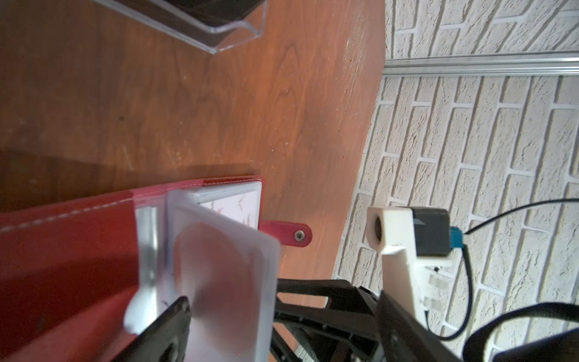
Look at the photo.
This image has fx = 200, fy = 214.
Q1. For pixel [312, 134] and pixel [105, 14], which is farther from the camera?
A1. pixel [312, 134]

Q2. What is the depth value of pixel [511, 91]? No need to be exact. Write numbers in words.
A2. fifty centimetres

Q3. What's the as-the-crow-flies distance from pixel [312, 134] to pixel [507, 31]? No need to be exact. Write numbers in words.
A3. fifty-six centimetres

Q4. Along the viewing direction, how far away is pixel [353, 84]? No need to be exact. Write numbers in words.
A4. thirty-six centimetres

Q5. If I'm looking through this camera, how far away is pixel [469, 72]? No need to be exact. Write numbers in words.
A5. fifty-three centimetres

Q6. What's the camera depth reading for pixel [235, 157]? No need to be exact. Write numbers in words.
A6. fourteen centimetres

